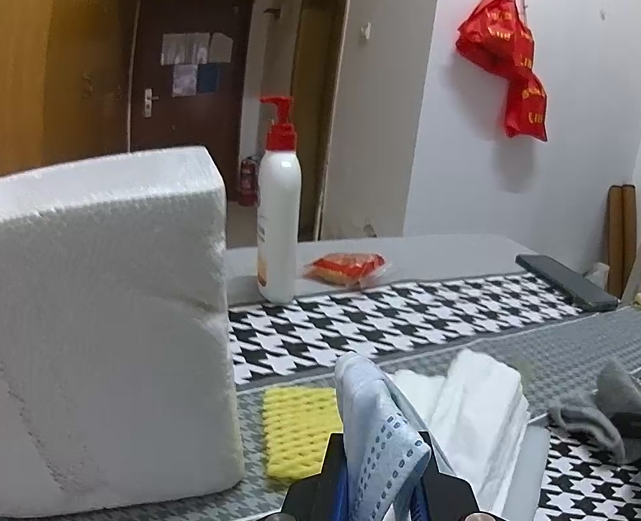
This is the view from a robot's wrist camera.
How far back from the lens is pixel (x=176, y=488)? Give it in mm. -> 181
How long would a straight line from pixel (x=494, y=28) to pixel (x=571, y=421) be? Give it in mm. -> 1411
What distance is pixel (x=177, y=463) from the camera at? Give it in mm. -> 175
